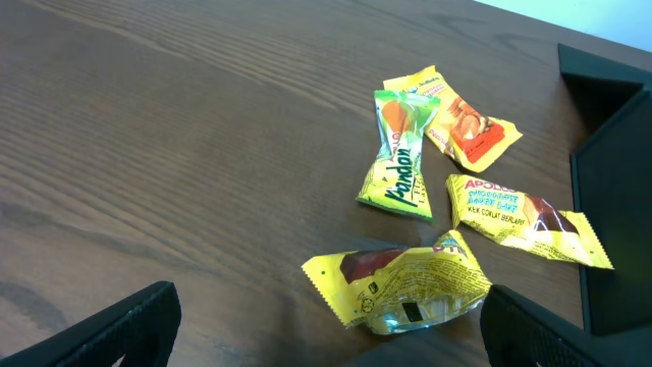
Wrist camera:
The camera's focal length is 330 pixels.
My fingers vs the yellow snack packet at (399, 290): how far apart, left to right? A rough figure will do. Reply in plain English.
=> Roughly 4cm to the right for the yellow snack packet at (399, 290).
How much distance separates the camera from the yellow snack packet at (399, 290)? A rough figure will do. Reply in plain English.
=> Looks like 18cm.
